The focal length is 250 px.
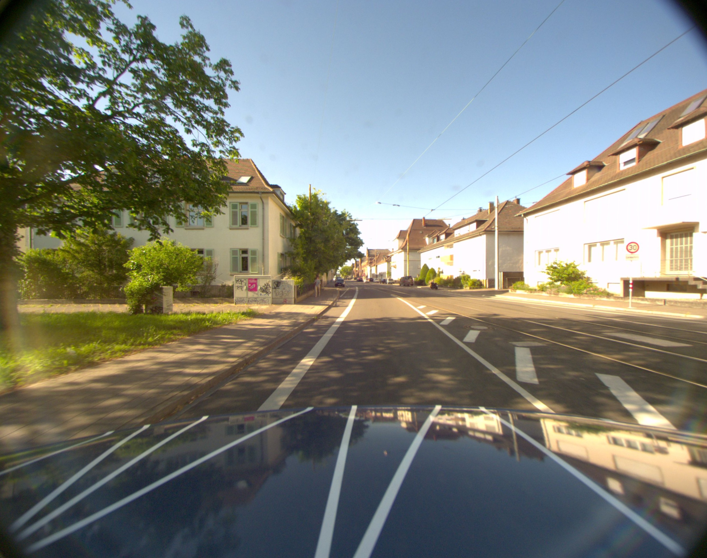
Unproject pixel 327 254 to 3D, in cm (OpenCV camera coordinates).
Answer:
(-263, -264, 2375)

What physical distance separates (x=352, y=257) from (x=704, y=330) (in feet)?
90.6

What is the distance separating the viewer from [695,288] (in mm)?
12543

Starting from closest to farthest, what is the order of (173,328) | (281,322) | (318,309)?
(173,328)
(281,322)
(318,309)

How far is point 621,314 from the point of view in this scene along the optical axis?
1014 centimetres

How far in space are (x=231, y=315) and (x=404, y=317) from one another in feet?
22.1

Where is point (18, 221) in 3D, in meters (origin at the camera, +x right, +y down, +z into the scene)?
(-7.77, -1.40, 5.74)

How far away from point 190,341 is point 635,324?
42.2ft

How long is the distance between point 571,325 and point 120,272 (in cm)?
2409

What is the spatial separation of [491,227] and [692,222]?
59.4 feet

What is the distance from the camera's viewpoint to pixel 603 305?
42.9 feet

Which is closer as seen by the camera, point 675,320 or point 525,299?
point 675,320

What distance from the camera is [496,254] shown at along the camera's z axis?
30442 millimetres

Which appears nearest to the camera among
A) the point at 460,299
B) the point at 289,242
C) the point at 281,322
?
the point at 281,322

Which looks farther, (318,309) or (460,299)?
(460,299)

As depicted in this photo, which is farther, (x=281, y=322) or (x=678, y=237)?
(x=678, y=237)

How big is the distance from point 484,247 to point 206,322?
102ft

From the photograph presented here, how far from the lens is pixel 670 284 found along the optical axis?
44.6ft

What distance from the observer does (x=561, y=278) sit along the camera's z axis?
18.6 m

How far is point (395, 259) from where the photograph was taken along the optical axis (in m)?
66.1

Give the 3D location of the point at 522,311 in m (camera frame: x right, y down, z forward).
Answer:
(7.13, 1.26, 10.58)

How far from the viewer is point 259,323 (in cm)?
878

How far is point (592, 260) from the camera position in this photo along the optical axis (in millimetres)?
18138
